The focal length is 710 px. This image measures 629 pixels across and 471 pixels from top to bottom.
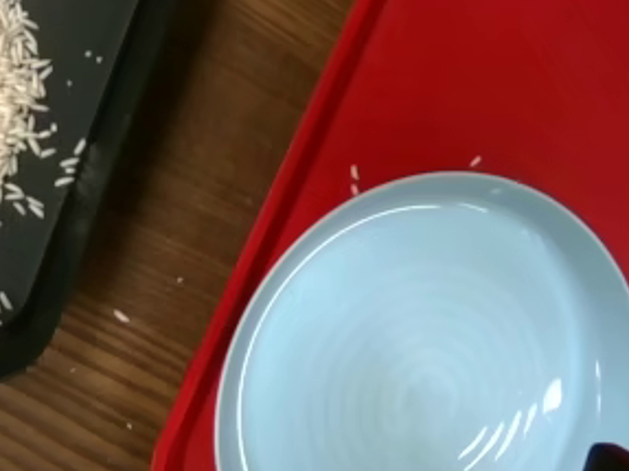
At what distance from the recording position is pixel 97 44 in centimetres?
24.2

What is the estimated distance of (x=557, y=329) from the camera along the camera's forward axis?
314mm

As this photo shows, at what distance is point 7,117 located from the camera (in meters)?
0.23

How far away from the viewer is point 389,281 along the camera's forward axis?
28.8 cm

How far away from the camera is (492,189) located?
28.4 centimetres

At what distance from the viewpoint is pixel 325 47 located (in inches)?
10.85

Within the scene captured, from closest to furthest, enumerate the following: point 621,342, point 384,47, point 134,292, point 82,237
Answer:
point 82,237 → point 134,292 → point 384,47 → point 621,342

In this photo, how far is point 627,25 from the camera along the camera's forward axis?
0.32 meters

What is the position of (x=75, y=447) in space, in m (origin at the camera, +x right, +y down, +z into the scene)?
(-0.089, 0.079, 0.255)

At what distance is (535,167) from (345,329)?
0.11 metres

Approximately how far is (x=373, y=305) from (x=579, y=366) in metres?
0.10

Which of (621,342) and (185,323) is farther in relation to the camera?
(621,342)

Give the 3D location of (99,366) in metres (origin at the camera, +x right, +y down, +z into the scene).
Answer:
(-0.079, 0.049, 0.256)

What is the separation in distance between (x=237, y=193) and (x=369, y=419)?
106 mm

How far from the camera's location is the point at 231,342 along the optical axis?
0.26m

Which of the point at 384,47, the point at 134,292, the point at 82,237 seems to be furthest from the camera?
the point at 384,47

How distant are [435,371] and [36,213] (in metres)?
0.17

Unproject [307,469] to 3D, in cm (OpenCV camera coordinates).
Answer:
(-0.3, 9.3, 28.3)

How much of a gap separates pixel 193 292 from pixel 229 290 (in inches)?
0.53

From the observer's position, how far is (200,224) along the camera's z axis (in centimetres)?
26.5

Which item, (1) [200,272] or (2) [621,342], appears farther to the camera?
(2) [621,342]

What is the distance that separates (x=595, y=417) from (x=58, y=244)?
23.3 cm

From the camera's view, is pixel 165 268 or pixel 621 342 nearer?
pixel 165 268
